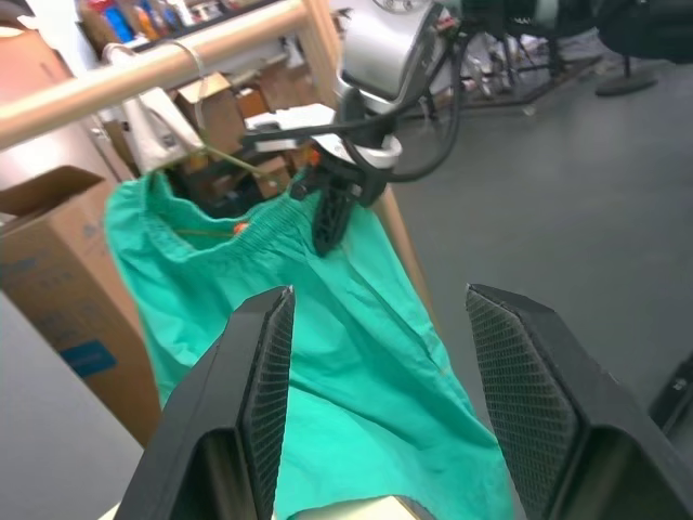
Checking: how far is the spot at pixel column 525, row 441 from my camera right now, in inches? Round it. Just the number.
3
I'd like the distance from the camera to the spot at pixel column 16, row 109. Measure in inches. Round it. Just the number.
15
Is the spot at pixel column 407, row 431 nearer the camera than the spot at pixel column 113, row 78, or is it the reverse?
spot at pixel column 407, row 431
How far is the spot at pixel column 360, row 133 from me, looking through this camera, in inches? Round it. Just the number.
14
how far is it the spot at pixel column 407, row 431 to the spot at pixel column 318, row 21
Measure in inches. Round it. Just the number.
17
How far off is the spot at pixel column 319, row 294 from whoever took this picture, in inches? Round it. Just the number.
15
The spot at pixel column 319, row 294 is how far from the spot at pixel column 525, row 441, in inches? Round it. Just the number.
13
How far apart are the spot at pixel column 16, row 109 and the spot at pixel column 113, row 78 in real space, point to point, in inches? Round it. Just the number.
3
